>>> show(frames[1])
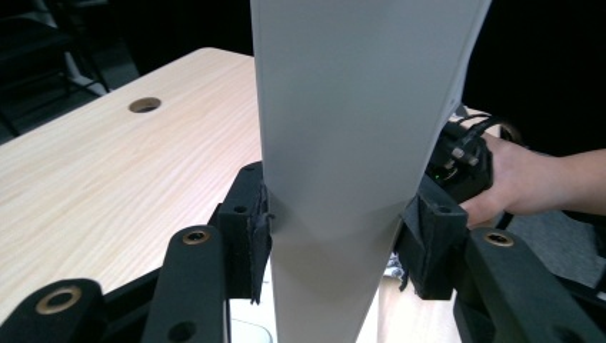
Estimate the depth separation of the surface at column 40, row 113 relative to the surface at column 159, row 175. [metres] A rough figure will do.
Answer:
1.18 m.
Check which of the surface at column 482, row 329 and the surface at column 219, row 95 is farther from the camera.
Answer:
The surface at column 219, row 95.
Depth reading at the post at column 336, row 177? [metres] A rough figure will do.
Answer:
0.08 m.
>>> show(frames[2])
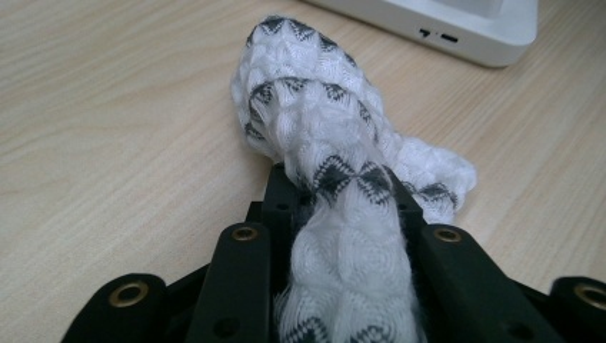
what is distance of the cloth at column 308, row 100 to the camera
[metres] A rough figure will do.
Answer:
0.08 m.
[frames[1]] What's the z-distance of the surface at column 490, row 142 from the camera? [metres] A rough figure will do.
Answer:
0.27 m.
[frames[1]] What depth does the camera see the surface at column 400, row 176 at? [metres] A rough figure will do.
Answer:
0.08 m.
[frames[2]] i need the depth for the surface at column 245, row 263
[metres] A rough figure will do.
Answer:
0.06 m.
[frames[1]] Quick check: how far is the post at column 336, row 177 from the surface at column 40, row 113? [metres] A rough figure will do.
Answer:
2.00 m.
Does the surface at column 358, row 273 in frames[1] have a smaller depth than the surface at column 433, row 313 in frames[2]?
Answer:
Nope.
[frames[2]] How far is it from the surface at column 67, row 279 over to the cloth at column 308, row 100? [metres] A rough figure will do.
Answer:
0.10 m.
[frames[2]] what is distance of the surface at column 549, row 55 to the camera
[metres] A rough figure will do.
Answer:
0.17 m.
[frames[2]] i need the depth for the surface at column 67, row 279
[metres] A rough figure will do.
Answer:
0.10 m.
